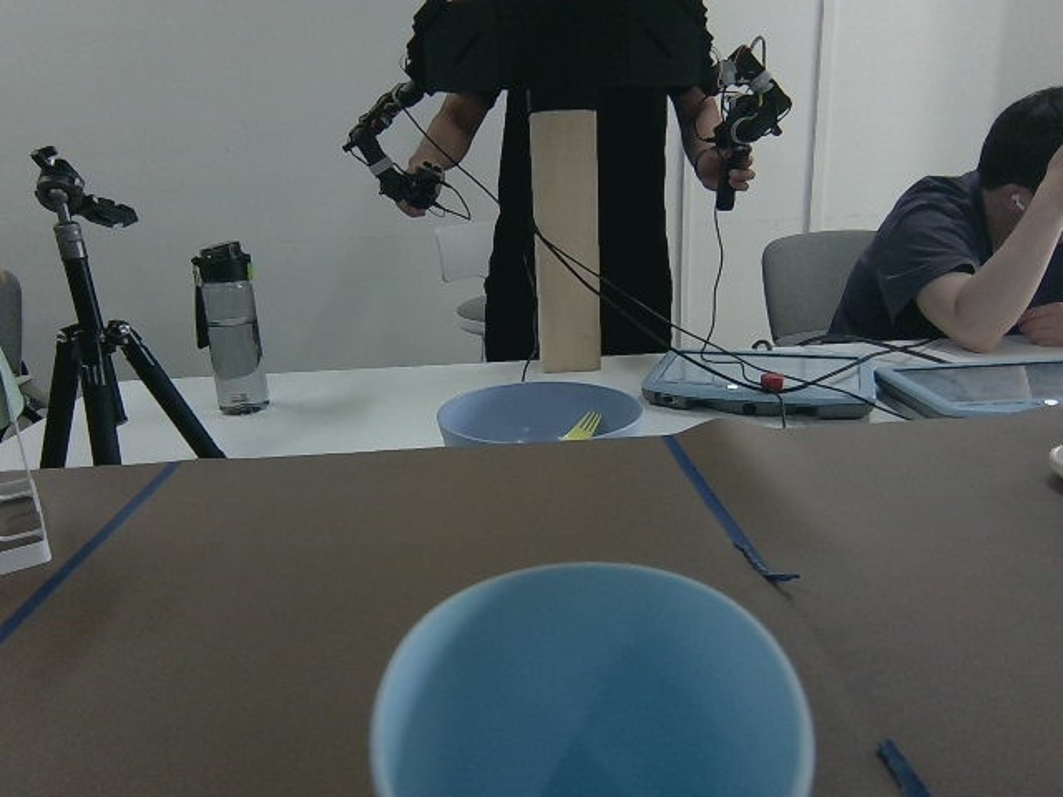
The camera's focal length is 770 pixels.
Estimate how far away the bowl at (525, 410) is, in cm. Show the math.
Real size ≈ 19.7 cm
Opposite edges: (437, 417), (641, 405)
Size in the image = sqrt((641 - 437)^2 + (417 - 405)^2) = 204 px
Distance from the camera = focal length * real size / size in the image = 770 * 19.7 / 204 = 74.4 cm
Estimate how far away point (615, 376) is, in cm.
120.1
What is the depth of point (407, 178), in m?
1.307
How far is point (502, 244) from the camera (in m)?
1.345
